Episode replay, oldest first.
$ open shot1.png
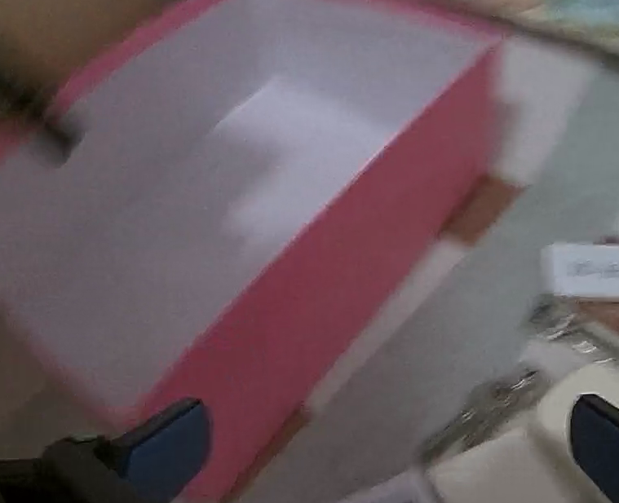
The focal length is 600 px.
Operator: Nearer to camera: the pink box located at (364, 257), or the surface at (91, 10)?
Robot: the pink box located at (364, 257)
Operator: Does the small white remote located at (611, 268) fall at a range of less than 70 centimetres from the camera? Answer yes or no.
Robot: yes
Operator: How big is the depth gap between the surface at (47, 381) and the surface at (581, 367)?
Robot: 4.7 centimetres
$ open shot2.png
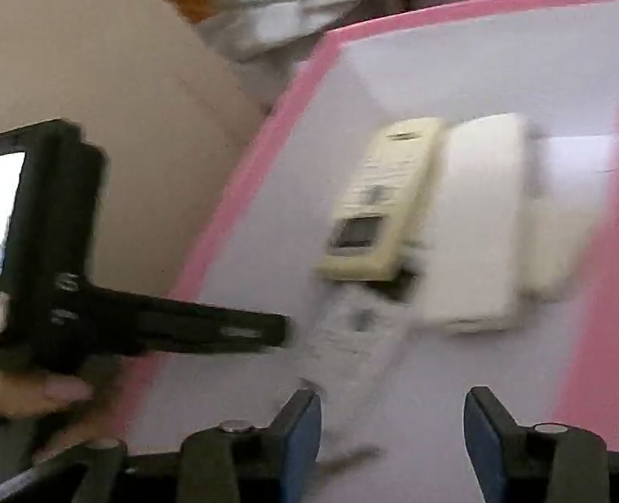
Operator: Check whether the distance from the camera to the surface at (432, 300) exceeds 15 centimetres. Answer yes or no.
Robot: yes
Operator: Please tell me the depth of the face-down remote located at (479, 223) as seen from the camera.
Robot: 31.5 centimetres
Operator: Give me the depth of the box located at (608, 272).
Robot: 19.3 centimetres
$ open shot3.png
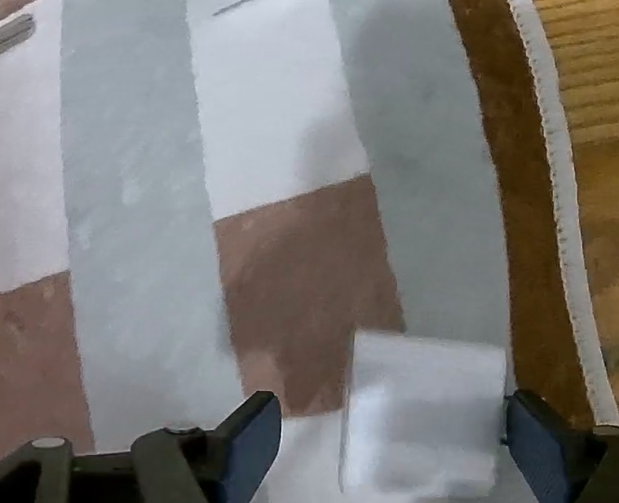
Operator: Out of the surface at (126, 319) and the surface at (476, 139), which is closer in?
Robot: the surface at (476, 139)
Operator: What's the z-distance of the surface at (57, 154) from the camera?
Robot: 23.7 centimetres
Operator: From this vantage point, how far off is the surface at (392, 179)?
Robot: 19.2 centimetres
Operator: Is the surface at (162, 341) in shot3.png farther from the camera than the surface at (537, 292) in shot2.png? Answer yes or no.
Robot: no
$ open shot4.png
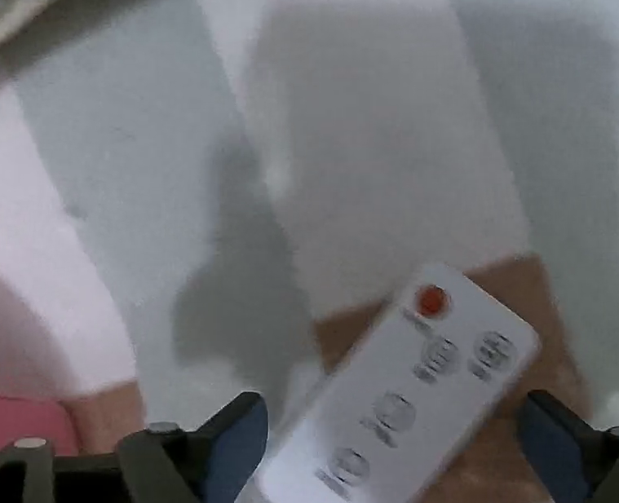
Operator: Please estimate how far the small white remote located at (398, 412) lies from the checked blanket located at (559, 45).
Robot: 11.3 centimetres
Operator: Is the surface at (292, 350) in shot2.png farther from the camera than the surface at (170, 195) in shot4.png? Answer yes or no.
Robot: yes
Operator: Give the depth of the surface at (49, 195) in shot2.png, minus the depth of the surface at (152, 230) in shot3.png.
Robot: -2.9 centimetres
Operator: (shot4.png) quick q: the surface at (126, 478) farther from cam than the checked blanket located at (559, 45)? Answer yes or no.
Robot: no
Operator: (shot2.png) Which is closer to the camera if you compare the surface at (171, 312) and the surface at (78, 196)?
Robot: the surface at (78, 196)
